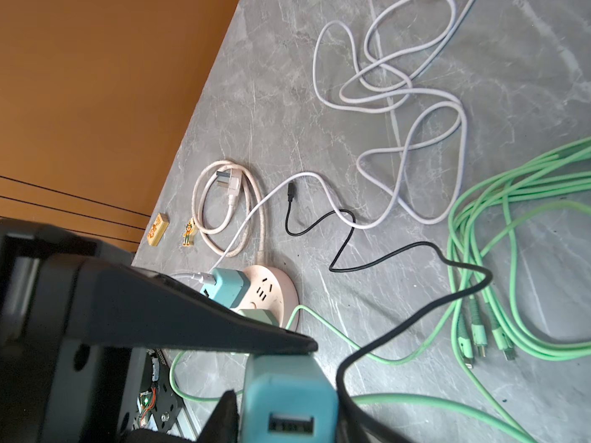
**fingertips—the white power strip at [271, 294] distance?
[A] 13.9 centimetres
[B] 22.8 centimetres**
B

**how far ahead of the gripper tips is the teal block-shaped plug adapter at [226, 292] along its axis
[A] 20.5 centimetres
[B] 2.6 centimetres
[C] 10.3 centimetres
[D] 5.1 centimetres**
A

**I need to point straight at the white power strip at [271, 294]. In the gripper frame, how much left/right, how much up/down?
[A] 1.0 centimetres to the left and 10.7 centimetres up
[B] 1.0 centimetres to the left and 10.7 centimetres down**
B

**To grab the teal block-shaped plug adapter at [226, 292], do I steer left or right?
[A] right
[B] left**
B

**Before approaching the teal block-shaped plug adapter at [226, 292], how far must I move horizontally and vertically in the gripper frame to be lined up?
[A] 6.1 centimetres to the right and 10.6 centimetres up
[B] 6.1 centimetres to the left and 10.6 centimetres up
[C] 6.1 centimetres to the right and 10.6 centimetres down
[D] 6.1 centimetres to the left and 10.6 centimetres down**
D

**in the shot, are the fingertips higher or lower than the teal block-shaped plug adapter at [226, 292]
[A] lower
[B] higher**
A

